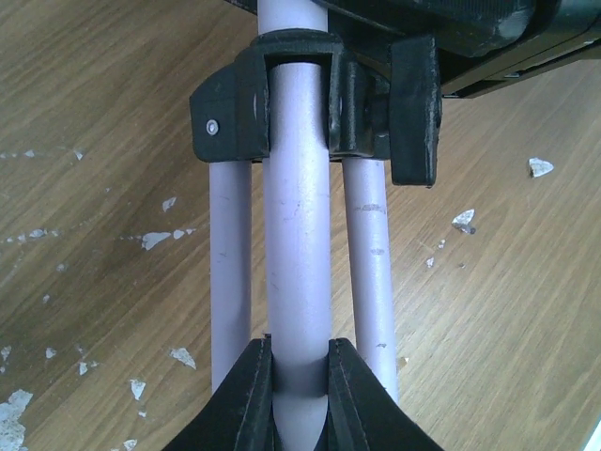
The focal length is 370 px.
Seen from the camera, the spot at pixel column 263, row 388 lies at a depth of 0.07 metres.
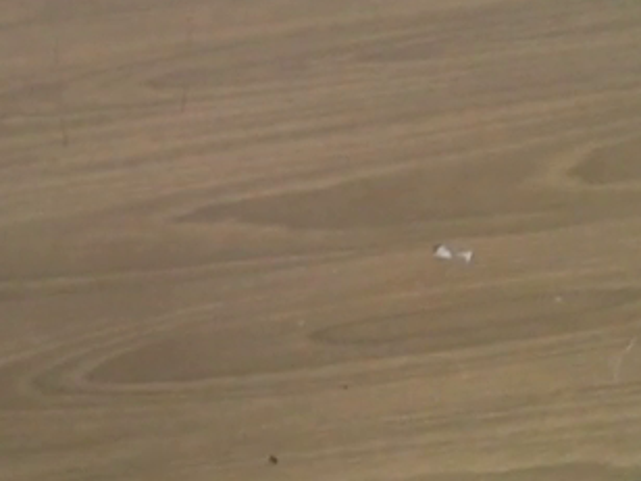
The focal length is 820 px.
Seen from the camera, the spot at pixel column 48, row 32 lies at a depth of 0.45 metres.
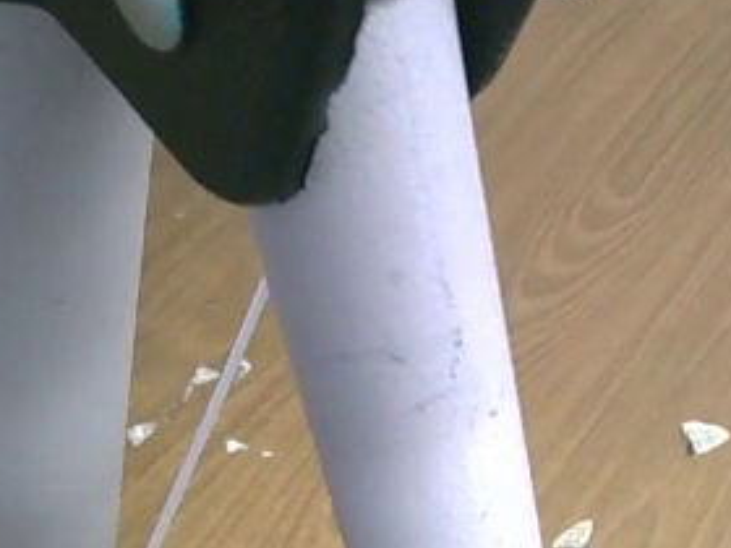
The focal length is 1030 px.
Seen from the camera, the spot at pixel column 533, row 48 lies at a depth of 0.42 metres.
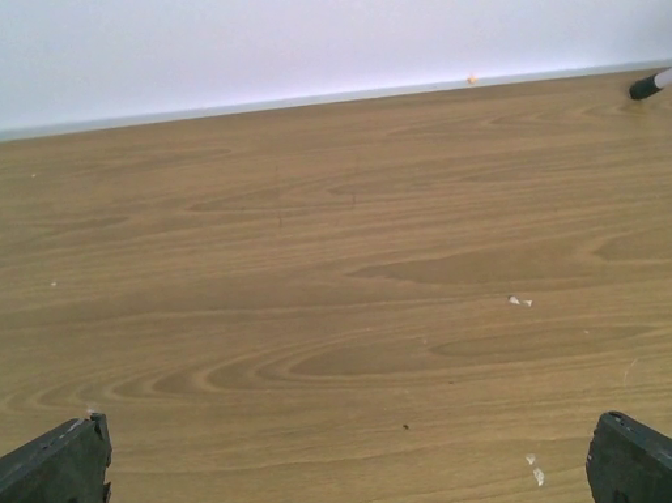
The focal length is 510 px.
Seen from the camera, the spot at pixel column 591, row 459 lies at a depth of 0.09 metres.
